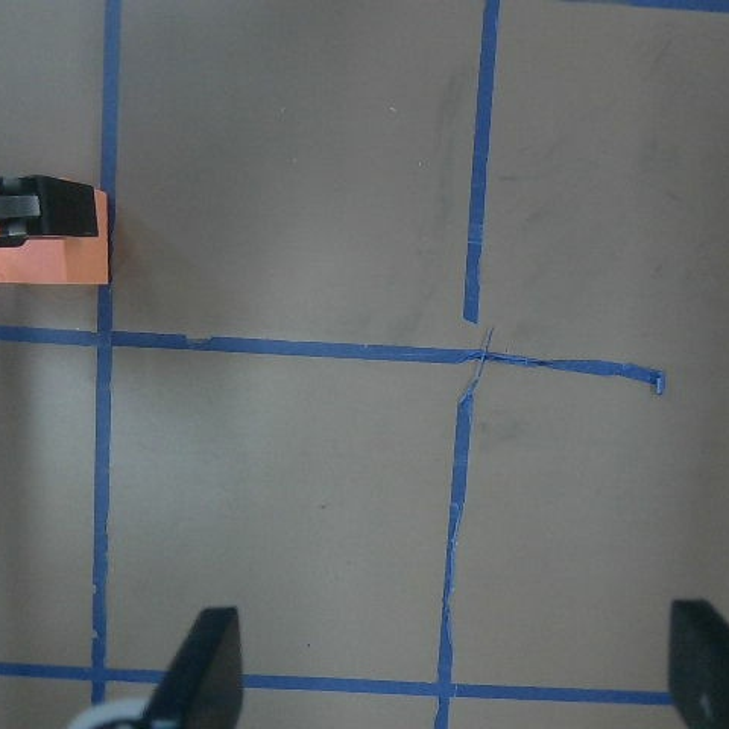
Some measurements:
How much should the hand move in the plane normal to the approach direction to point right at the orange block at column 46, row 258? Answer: 21.9 centimeters left, 9.4 centimeters up.
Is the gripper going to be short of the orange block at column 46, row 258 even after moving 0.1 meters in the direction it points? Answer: Yes.
